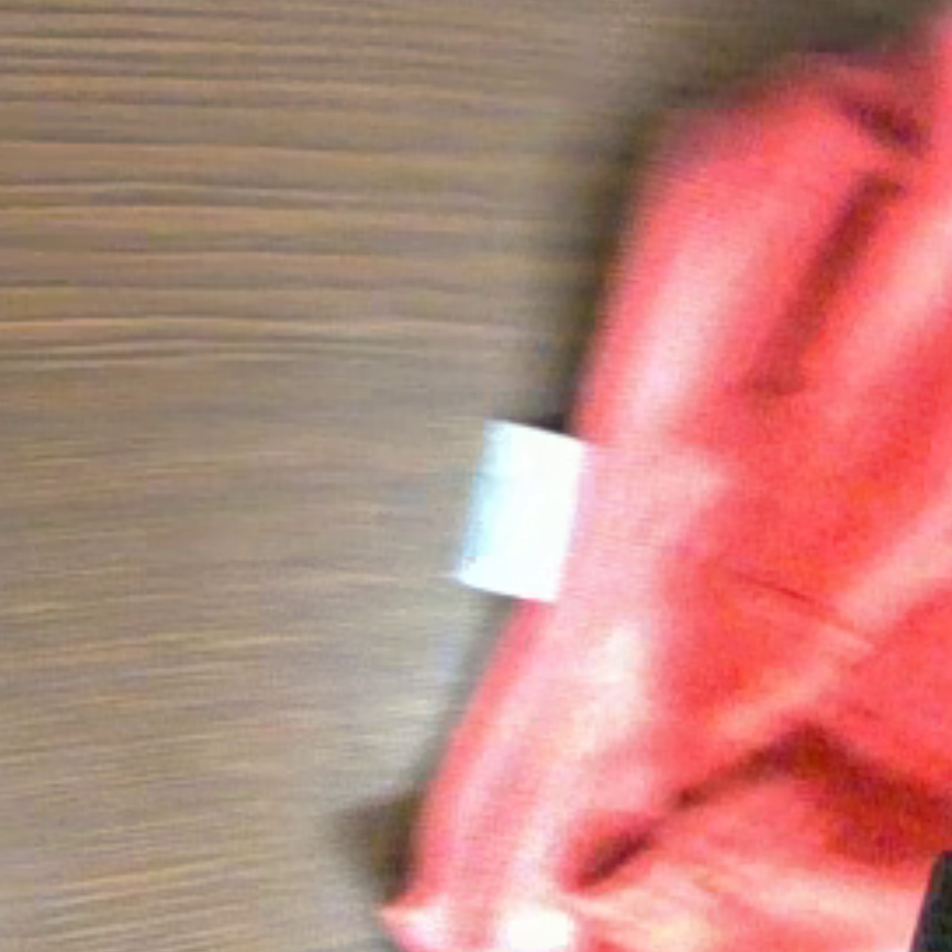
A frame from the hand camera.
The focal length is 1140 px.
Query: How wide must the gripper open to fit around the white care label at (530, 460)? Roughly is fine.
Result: Roughly 2 cm
